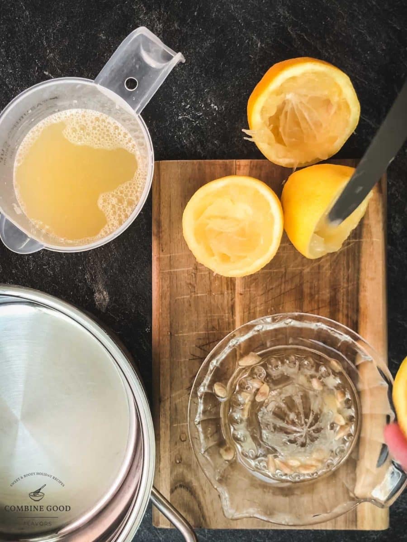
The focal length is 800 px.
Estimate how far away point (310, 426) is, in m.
0.49
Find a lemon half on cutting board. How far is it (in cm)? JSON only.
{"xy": [301, 112], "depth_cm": 49.5}
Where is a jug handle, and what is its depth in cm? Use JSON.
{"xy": [138, 67], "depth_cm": 49.5}
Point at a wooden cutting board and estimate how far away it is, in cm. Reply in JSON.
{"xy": [234, 306], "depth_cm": 51.1}
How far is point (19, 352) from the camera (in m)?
0.51
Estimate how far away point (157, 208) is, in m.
0.51
